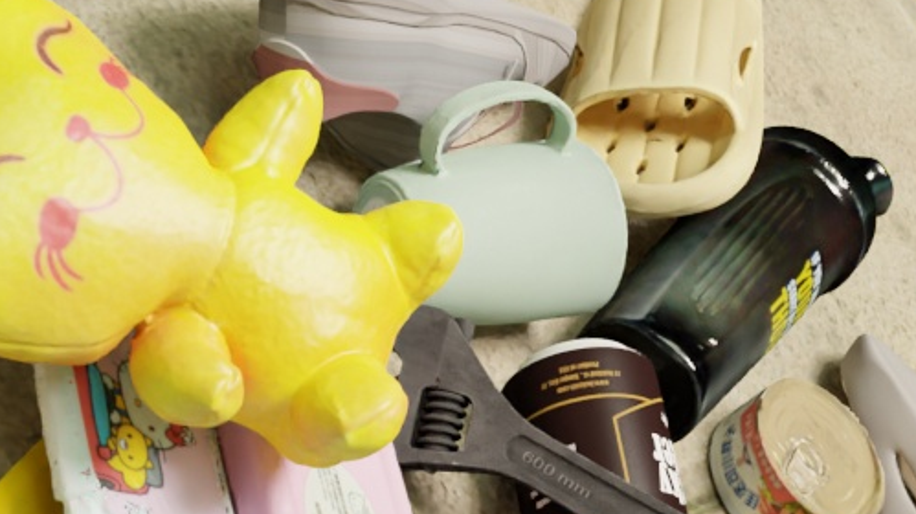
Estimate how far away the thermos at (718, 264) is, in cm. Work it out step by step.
Opposite edges: (659, 386), (881, 164)
Real size across the line of sight ≈ 16.0 cm
Apparent size = sqrt((881 - 659)^2 + (386 - 164)^2) = 314 px
Focal length ≈ 1680 px
Distance from the camera = focal length * real size / apparent size = 1680 * 16.0 / 314 = 85.6 cm
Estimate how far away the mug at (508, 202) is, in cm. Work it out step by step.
Opposite edges: (441, 104), (596, 310)
Real size across the line of sight ≈ 11.5 cm
Apparent size = sqrt((596 - 441)^2 + (310 - 104)^2) = 258 px
Distance from the camera = focal length * real size / apparent size = 1680 * 11.5 / 258 = 74.9 cm
